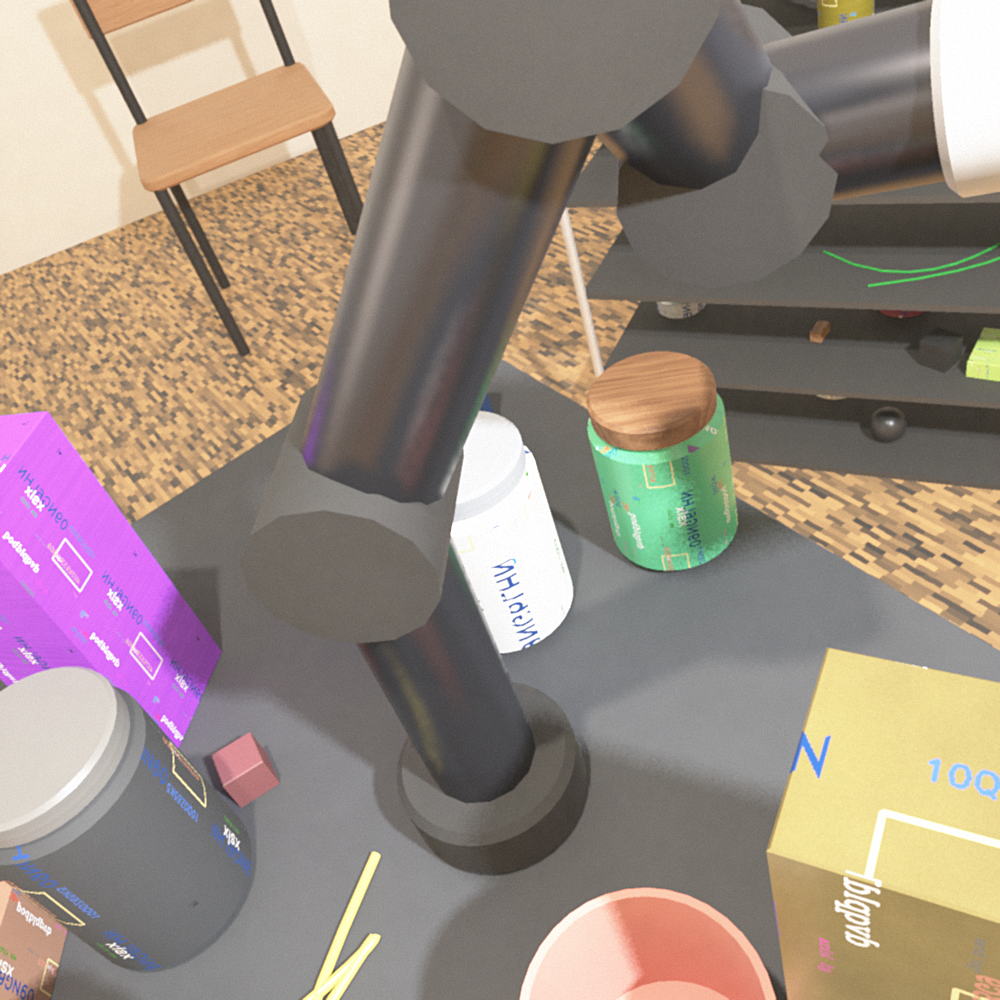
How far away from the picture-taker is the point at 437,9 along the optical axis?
0.193m

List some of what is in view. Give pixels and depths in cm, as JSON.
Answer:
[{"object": "cube", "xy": [245, 769], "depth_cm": 49.8}]

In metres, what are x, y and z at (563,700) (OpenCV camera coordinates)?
(0.033, 0.104, 0.507)

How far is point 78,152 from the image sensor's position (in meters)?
2.963

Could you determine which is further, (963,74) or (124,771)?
(124,771)

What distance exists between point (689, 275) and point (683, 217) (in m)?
0.021

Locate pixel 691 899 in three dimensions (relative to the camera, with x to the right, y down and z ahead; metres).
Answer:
(0.066, 0.137, 0.336)

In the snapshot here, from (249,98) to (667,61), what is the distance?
2.304 meters

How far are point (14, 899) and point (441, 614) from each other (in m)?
0.265

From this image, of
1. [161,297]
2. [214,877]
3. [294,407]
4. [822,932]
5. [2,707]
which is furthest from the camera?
[161,297]

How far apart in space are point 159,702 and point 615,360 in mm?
1248

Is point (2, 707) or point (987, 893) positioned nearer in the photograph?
point (987, 893)

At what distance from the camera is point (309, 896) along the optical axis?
0.464 meters

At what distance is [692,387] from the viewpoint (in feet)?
1.617

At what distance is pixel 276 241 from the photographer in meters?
2.757

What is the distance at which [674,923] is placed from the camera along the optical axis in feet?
1.155

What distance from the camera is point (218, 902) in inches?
17.78

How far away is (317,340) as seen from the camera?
7.573 ft
